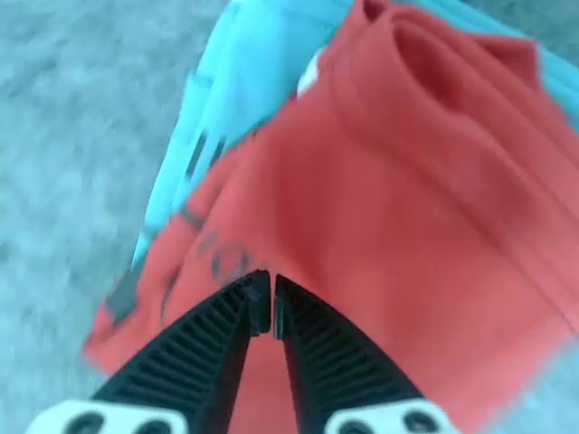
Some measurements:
Operator: In this picture, how far from the camera is the spot at pixel column 166, row 337? Answer in mm.
Robot: 97
Operator: In this picture, how far from the camera is the spot at pixel column 16, row 151? Answer in mm.
Robot: 154
Operator: In this picture, how far from the camera is the spot at pixel column 25, row 145? Answer in mm.
Robot: 153
Operator: In this picture, how far from the camera is the spot at pixel column 185, row 329? Answer in mm.
Robot: 101
Operator: In this picture, how far from the camera is the spot at pixel column 35, row 354? Answer in mm.
Robot: 192
